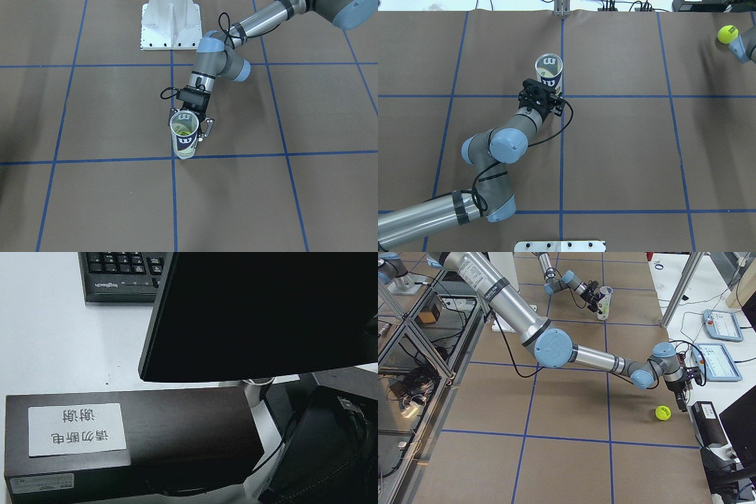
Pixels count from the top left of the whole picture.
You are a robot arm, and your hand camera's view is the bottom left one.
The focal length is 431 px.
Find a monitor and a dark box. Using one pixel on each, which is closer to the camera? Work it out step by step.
Monitor: pixel (319, 279), depth ≈ 28.7 cm
Dark box: pixel (133, 445), depth ≈ 38.1 cm
Compare the depths: 28.7 < 38.1
Closer: monitor
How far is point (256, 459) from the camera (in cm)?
41.1
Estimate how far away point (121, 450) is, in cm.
37.6
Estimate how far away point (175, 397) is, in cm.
42.3
